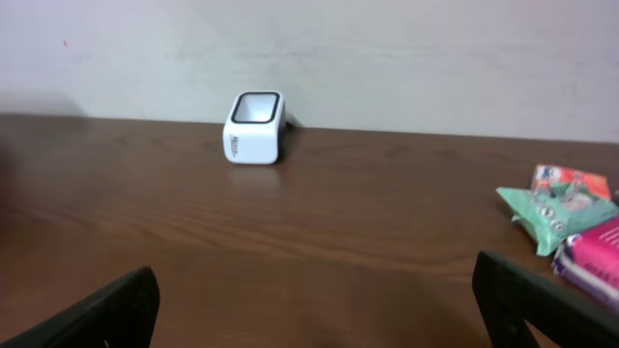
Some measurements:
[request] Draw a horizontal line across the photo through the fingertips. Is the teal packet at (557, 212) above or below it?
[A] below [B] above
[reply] B
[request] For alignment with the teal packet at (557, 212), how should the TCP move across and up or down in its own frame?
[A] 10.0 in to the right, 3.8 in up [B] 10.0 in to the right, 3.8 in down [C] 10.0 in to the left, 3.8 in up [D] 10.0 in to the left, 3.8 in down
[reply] B
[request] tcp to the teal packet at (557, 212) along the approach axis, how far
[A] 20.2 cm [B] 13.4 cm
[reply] A
